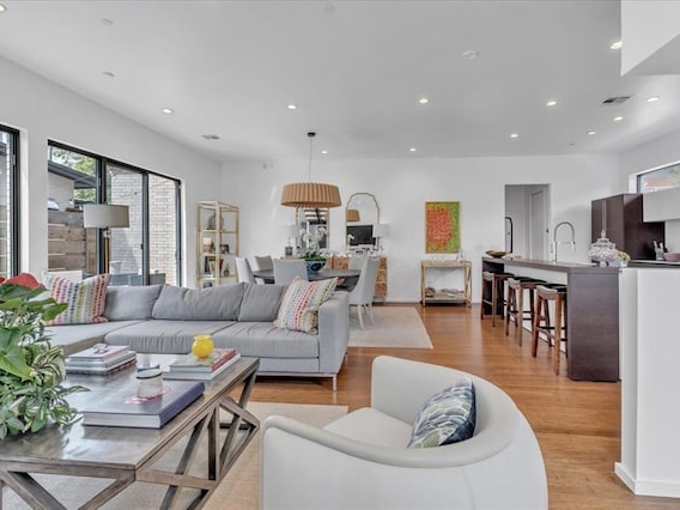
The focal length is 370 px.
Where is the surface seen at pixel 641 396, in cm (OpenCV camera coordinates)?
(141, 66, 167)

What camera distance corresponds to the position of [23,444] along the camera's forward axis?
126 centimetres

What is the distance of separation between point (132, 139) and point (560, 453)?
5989 mm

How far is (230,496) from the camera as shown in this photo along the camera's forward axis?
1709mm

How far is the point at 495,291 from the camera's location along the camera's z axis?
512 centimetres

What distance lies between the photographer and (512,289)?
4753 millimetres

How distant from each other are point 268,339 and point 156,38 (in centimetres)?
265

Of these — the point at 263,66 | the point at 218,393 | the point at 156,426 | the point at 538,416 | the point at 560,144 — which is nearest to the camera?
the point at 156,426

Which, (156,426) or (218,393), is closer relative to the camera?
(156,426)

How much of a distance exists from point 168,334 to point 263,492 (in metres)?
2.36

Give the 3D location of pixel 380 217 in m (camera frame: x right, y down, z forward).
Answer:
(0.82, -0.76, 7.42)

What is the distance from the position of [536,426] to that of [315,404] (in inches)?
57.9

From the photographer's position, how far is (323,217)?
757 cm

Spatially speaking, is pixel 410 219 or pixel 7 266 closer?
pixel 7 266

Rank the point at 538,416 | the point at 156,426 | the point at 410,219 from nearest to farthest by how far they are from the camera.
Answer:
1. the point at 156,426
2. the point at 538,416
3. the point at 410,219

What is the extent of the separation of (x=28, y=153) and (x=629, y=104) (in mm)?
6713

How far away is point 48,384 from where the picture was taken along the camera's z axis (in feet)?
4.38

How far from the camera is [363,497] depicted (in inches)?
34.6

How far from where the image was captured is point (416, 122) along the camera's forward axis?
5134 millimetres

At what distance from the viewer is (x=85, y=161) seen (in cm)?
479

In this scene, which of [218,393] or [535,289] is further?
[535,289]

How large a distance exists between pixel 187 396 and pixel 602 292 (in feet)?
10.3

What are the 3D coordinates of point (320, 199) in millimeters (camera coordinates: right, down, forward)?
(-214, -628, 4187)
